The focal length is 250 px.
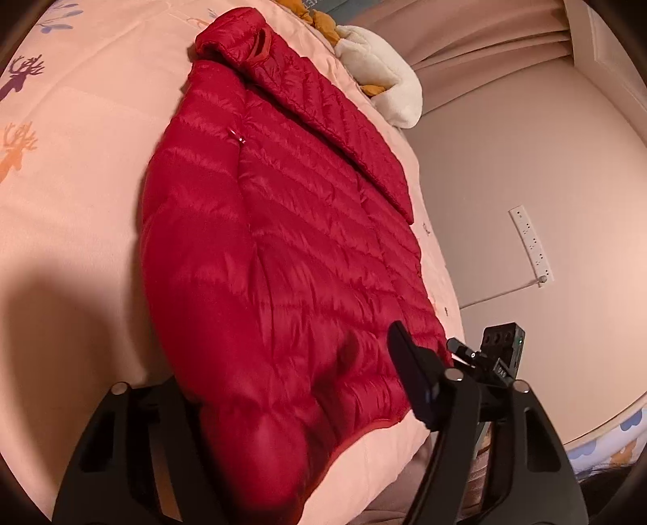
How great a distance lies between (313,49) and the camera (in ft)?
1.611

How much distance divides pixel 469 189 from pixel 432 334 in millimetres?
1209

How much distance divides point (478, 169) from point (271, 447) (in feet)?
5.035

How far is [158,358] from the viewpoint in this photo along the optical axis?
80mm

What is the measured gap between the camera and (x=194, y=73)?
132 mm

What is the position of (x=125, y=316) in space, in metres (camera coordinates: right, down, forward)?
(-0.078, 0.021, 0.075)

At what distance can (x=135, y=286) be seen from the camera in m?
0.084

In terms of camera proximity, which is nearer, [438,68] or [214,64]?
[214,64]

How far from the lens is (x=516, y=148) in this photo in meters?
0.983

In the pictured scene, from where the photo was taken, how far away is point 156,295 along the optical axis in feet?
0.227

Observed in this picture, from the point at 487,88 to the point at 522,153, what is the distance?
2.119 feet

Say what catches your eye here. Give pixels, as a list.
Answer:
- pink bed (81, 202)

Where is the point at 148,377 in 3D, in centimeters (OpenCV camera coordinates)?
(-6.8, 4.6, 7.3)

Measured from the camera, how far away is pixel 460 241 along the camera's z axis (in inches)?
45.03

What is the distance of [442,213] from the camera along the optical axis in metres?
1.246

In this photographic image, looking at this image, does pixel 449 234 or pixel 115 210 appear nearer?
pixel 115 210

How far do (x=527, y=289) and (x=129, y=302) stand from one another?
4.183ft

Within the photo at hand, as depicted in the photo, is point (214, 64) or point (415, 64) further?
point (415, 64)
